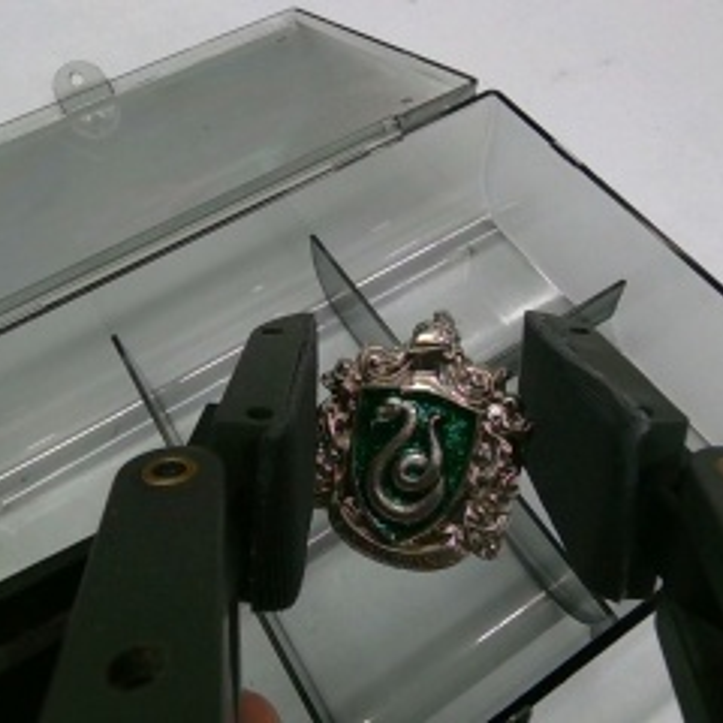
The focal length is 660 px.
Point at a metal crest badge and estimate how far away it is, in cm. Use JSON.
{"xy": [423, 429], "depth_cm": 8.9}
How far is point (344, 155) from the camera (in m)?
0.172
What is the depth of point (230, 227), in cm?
21.4
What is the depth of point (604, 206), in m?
0.164
